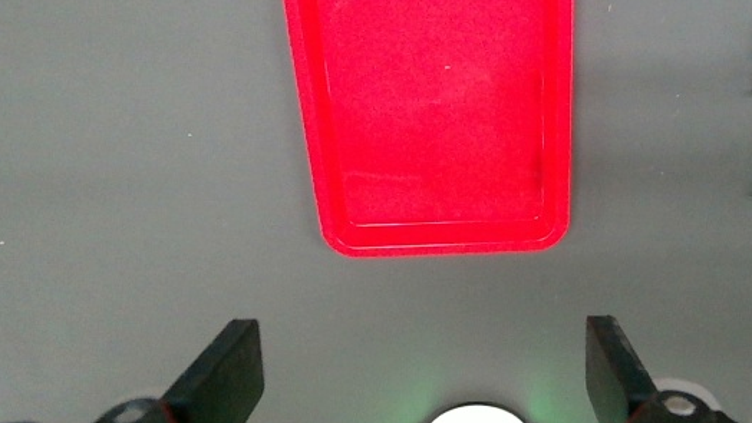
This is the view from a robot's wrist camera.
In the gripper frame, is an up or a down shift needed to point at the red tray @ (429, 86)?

It's up in the gripper's frame.

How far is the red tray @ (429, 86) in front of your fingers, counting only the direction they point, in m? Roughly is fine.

Something like 0.41m.

